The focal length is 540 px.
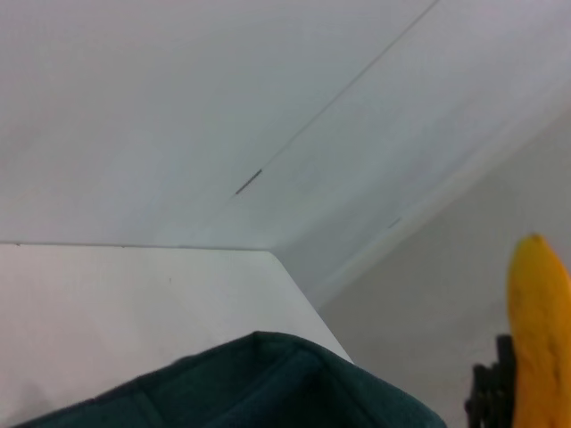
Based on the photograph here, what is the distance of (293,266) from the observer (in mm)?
1059

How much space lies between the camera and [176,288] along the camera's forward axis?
24.56 inches

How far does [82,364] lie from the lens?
44.1 centimetres

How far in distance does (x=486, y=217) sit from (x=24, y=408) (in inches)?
51.75

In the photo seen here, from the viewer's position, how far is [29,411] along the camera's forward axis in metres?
0.38

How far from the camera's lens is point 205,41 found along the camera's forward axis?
39.2cm

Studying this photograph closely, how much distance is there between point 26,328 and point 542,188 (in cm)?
133.9

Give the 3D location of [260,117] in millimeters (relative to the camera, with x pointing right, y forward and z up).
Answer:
(-19, 520, 95)

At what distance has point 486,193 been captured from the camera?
1464mm

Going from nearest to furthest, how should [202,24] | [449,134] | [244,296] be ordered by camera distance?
[202,24]
[244,296]
[449,134]

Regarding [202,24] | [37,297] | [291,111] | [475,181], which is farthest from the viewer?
[475,181]

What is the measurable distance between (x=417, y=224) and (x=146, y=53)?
45.94 inches

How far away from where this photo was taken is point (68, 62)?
339mm

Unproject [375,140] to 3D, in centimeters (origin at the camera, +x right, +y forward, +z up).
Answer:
(12.9, 74.0, 10.4)

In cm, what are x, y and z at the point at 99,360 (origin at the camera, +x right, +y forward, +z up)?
(-15.1, 45.8, -12.1)

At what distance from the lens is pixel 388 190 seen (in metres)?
0.99

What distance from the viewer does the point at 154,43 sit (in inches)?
14.42

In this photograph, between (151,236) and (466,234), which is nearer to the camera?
(151,236)

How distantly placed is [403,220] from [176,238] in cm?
77.3

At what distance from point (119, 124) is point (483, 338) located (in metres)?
1.29

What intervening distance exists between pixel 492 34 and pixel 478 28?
4.9 cm

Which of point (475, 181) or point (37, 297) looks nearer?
point (37, 297)
